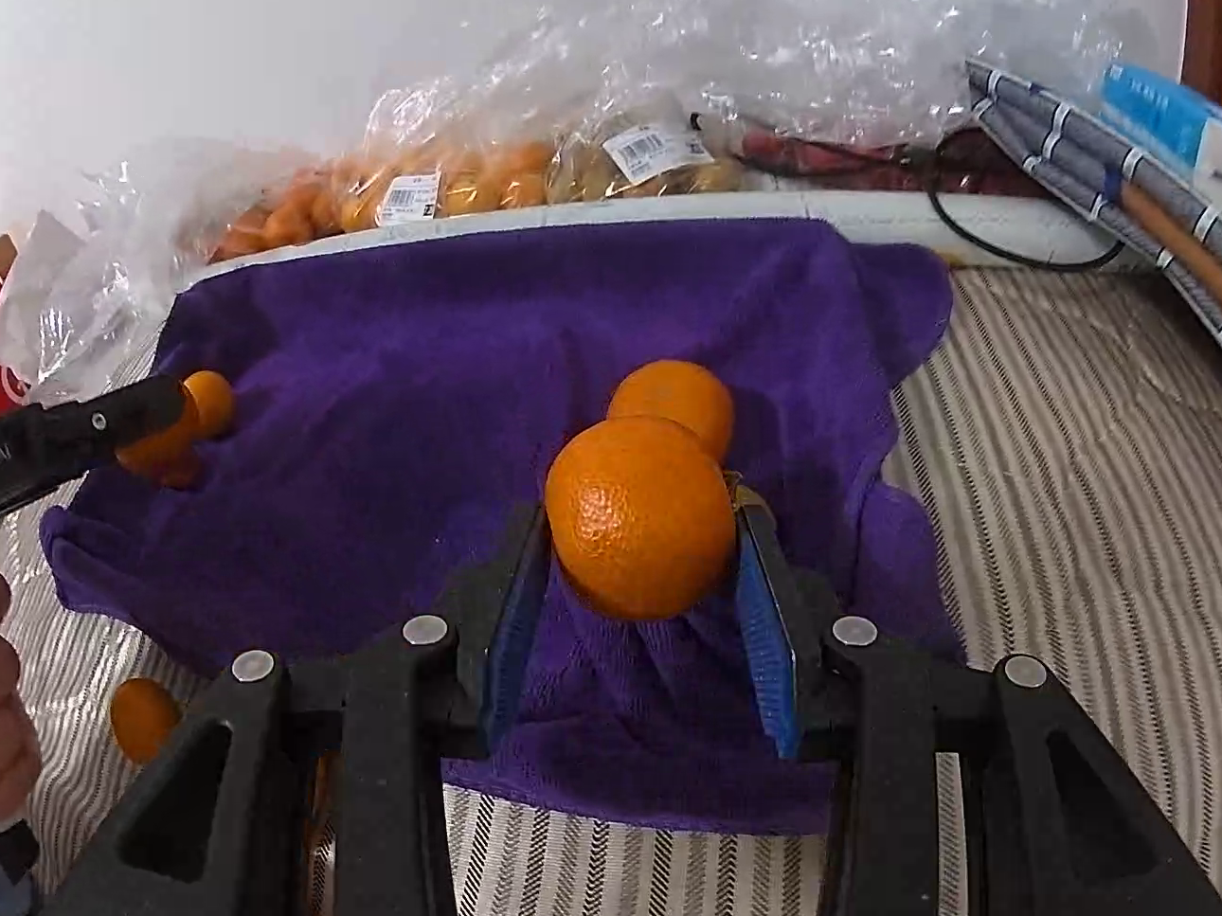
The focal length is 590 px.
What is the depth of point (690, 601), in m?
0.106
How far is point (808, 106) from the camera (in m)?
0.263
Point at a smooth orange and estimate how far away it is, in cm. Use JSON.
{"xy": [636, 498], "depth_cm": 10.5}
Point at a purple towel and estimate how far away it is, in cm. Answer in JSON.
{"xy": [409, 387], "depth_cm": 23.7}
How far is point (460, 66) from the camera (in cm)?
35.6
